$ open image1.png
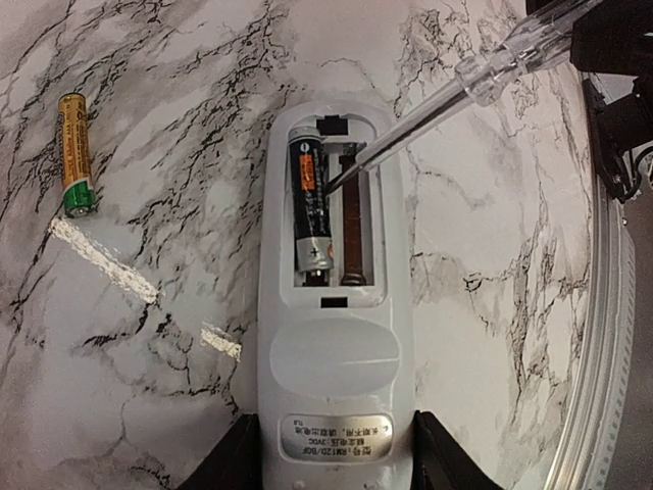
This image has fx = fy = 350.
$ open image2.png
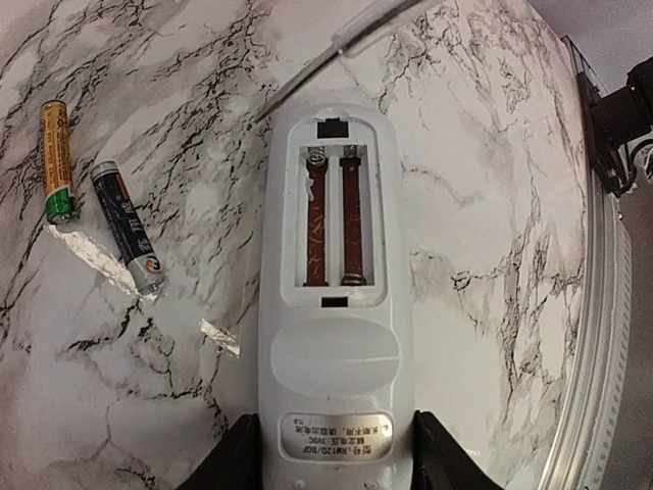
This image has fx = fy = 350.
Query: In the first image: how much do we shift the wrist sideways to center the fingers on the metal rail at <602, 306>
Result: 8.8in right
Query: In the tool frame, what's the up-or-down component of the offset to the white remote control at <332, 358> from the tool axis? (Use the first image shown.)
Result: 1.1in up
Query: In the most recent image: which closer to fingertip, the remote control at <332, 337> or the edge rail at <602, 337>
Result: the remote control
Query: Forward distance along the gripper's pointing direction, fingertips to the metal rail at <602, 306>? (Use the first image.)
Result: 4.9in
